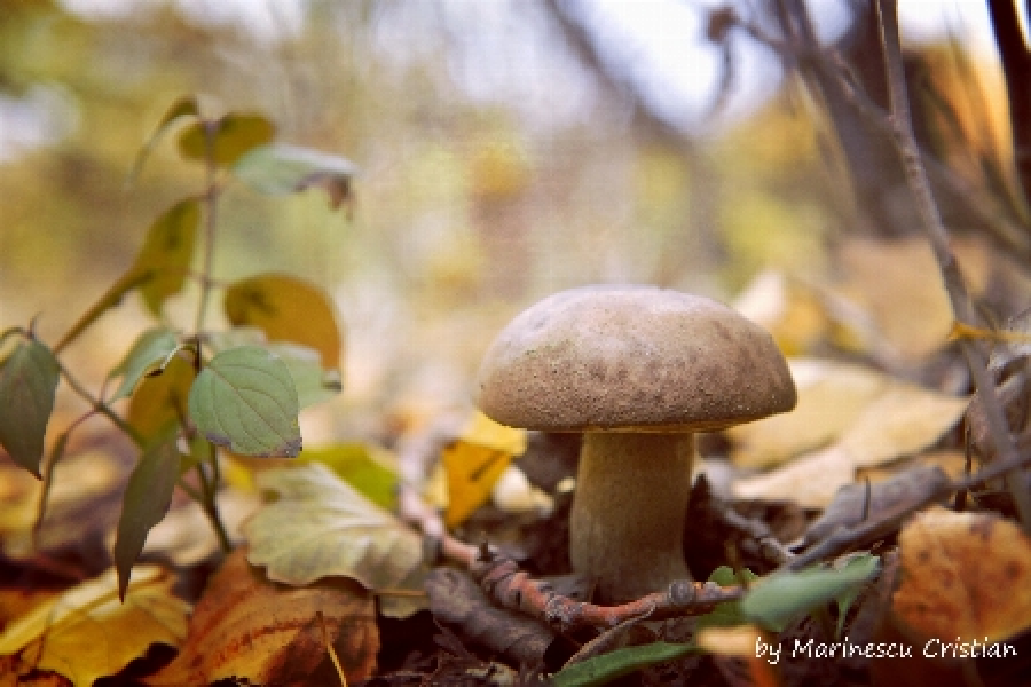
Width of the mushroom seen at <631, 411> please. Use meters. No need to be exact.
0.07 m wide.
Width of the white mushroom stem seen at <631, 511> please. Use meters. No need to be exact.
0.03 m wide.
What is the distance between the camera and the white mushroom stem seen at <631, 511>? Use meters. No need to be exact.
Roughly 0.24 m.
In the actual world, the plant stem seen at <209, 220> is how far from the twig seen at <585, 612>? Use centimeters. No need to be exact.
Approximately 15 cm.
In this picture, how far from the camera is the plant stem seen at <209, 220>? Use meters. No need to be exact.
Close to 0.26 m.
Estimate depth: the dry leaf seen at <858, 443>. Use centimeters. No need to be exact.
Depth: 31 cm.
